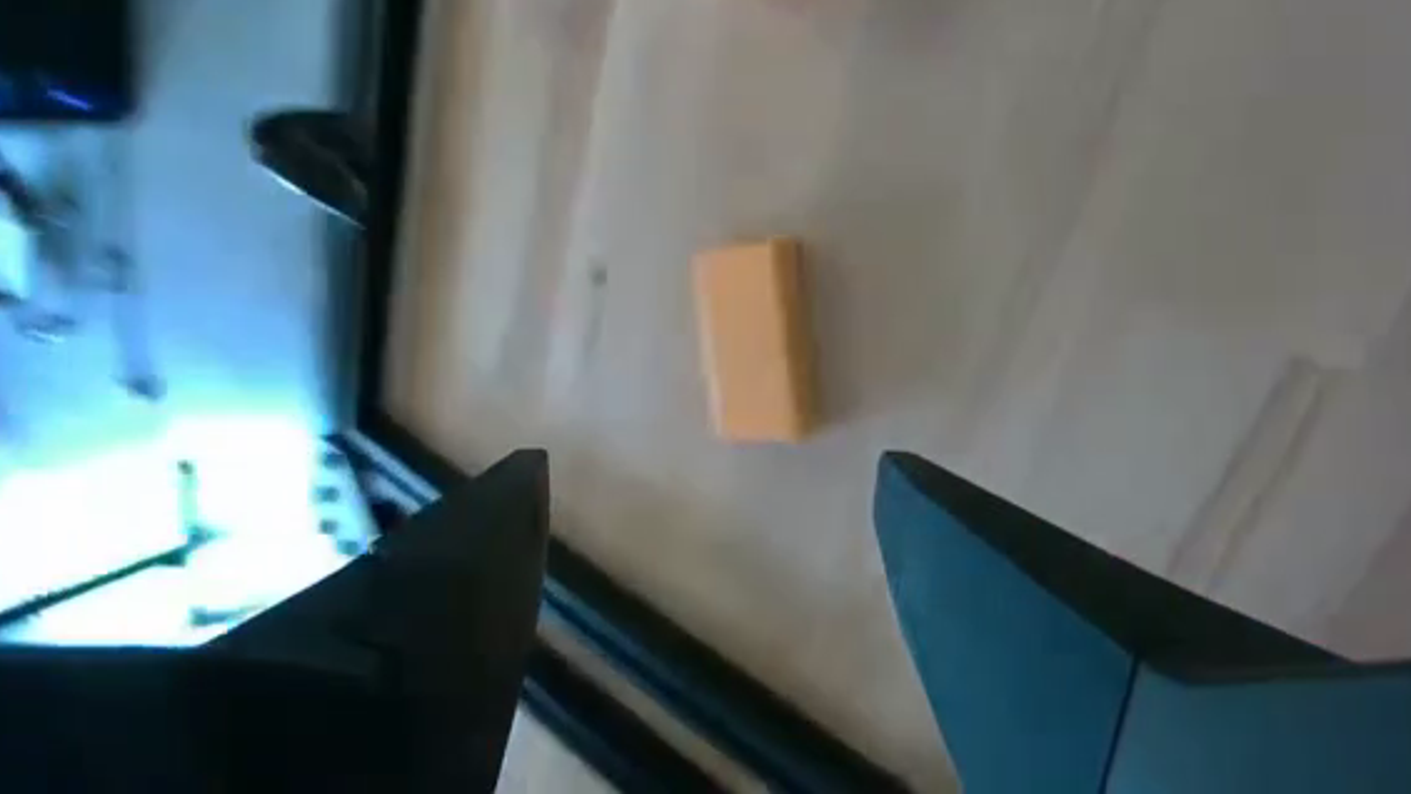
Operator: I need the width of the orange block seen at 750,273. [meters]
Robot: The real-world width of the orange block seen at 750,273 is close to 0.033 meters.
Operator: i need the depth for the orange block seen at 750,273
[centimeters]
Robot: Relative to the camera, the orange block seen at 750,273 sits at a depth of 24.1 centimeters.
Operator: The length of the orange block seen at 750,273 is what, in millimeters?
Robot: The physical length of the orange block seen at 750,273 comes to roughly 60 millimeters.
